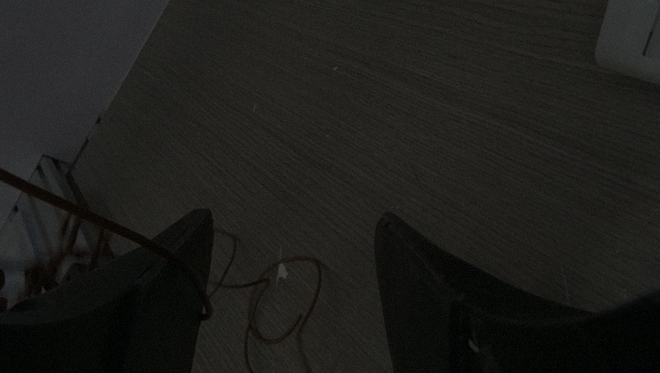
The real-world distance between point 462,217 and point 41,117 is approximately 0.51 m.
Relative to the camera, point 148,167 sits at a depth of 0.39 m.
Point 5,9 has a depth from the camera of 0.45 m.
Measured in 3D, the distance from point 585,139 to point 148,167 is 0.32 m.
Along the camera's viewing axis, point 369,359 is 0.22 m out.
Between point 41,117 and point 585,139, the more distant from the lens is point 41,117.
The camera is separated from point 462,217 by 0.21 m.
